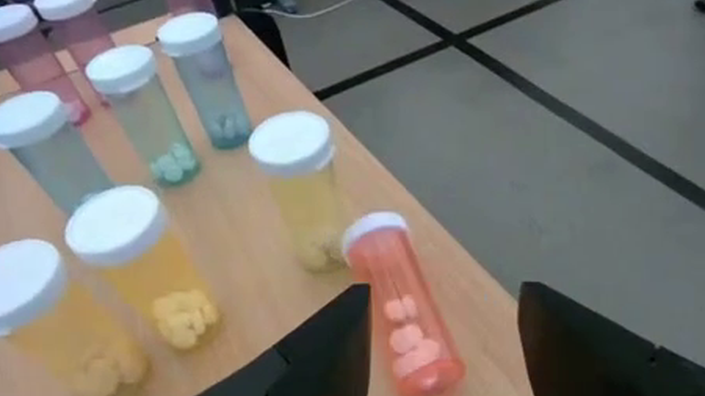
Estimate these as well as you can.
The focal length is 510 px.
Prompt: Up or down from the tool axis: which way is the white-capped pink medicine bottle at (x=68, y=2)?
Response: Up

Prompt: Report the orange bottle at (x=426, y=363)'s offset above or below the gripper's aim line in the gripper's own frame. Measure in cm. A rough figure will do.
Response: 5 cm down

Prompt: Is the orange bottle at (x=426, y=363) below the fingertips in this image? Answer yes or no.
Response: Yes

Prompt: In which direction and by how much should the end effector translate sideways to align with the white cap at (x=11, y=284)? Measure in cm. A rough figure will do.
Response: 11 cm to the left

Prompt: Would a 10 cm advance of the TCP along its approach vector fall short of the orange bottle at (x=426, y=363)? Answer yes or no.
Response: No

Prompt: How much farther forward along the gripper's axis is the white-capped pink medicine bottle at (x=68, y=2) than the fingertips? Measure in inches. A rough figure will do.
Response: 7 in

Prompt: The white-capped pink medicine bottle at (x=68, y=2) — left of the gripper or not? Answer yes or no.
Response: Yes

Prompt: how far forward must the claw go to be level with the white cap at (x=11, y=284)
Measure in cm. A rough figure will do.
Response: 2 cm

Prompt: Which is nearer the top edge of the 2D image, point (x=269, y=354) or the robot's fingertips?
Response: The robot's fingertips

